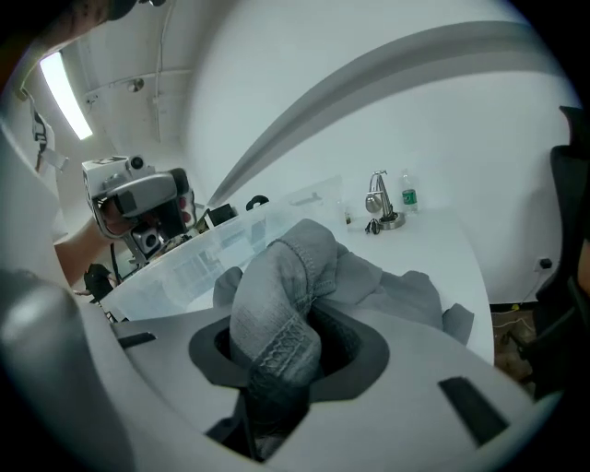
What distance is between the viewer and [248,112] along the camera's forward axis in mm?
772

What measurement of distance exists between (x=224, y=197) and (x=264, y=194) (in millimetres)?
1101

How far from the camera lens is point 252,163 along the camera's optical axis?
1249mm

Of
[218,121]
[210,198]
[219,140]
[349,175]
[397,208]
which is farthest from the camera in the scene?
[210,198]

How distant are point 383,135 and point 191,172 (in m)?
3.10

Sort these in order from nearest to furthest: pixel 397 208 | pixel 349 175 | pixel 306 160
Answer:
1. pixel 397 208
2. pixel 349 175
3. pixel 306 160

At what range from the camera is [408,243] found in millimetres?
416

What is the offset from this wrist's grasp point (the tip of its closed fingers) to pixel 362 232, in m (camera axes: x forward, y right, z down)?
(0.531, 0.349, -0.051)

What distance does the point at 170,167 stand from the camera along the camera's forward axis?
205.7 cm

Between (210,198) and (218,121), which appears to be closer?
(218,121)

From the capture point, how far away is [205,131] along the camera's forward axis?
1.27 metres

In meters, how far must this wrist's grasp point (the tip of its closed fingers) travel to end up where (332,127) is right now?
0.87

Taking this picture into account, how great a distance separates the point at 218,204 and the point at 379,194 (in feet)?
8.47

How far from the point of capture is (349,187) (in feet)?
2.53

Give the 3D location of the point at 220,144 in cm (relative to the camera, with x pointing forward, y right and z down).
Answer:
(117.7, -71.5, -88.3)

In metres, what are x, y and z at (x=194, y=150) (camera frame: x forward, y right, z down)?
(1.723, -1.501, -1.262)

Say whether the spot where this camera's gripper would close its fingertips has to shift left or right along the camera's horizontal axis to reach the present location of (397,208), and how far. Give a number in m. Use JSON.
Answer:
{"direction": "right", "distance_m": 0.565}

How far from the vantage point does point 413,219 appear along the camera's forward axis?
52.1 cm

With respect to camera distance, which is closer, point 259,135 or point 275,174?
point 259,135

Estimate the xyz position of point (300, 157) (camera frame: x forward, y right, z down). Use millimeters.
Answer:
(885, 53, -513)

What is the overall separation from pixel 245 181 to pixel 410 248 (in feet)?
5.08

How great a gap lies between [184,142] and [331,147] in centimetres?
275.2

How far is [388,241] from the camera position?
0.49 metres

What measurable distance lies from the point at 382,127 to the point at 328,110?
30.4 cm

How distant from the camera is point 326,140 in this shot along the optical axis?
0.71m

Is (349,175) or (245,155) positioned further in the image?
(245,155)
